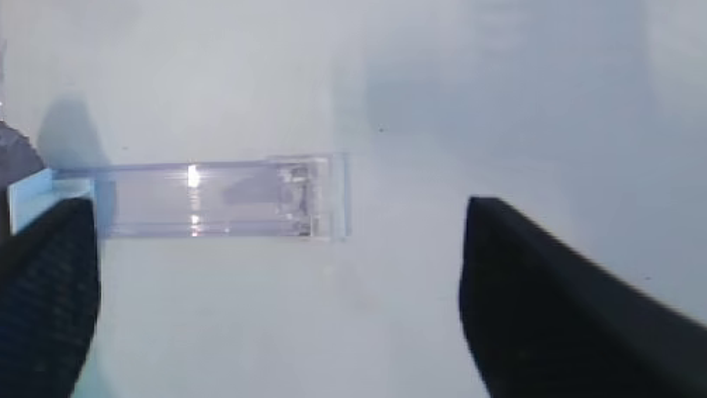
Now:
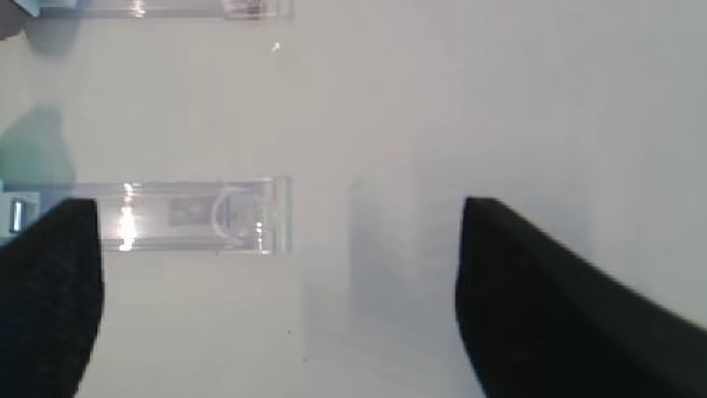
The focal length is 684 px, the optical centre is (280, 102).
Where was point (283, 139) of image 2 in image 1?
[350, 374]
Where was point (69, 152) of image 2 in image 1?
[117, 386]
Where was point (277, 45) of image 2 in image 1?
[337, 266]
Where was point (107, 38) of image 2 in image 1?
[141, 259]
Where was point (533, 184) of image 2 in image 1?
out of view
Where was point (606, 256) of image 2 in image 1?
out of view
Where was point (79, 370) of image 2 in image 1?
on the gripper
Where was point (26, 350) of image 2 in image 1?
on the gripper
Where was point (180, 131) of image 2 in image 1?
[234, 364]
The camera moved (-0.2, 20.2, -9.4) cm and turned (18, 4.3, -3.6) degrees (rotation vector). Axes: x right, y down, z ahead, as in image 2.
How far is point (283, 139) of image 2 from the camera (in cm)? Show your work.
In image 1: (350, 374)
Lens distortion: small
With the camera's turn undone = (350, 374) rotated by (-18, -4.3, 3.6) degrees = (279, 671)
Disparity in y = 671 − 139 = 532 px
Pixels from centre = 671 − 102 = 569 px
Depth = (focal length × move down − pixels from centre × move ahead) ÷ disparity = (684 × 20.2 − 569 × (-9.4)) ÷ 532 = (13816.8 − (-5348.6)) ÷ 532 = 19165.4 ÷ 532 = 36.0 cm
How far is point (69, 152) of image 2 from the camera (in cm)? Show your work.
In image 1: (117, 386)
Lens distortion: small
With the camera's turn undone = (117, 386) rotated by (-18, -4.3, 3.6) degrees = (-10, 683)
Disparity in y = 683 − 152 = 531 px
Pixels from centre = 683 − 102 = 581 px
Depth = (focal length × move down − pixels from centre × move ahead) ÷ disparity = (684 × 20.2 − 581 × (-9.4)) ÷ 531 = (13816.8 − (-5461.4)) ÷ 531 = 19278.2 ÷ 531 = 36.3 cm
